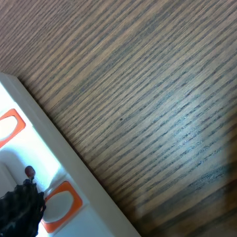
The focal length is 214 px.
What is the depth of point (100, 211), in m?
0.105
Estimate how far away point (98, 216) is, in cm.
10.2
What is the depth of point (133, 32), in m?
0.123
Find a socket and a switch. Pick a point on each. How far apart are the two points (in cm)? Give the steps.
Socket: pixel (9, 151), depth ≈ 11.6 cm
Switch: pixel (57, 200), depth ≈ 10.6 cm
Gap in the image plane ≈ 3.8 cm
Depth gap = 11.6 - 10.6 = 1.0 cm
Distance = √(gap in the image plane² + depth gap²) = √(3.8² + 1.0²) = 3.9 cm
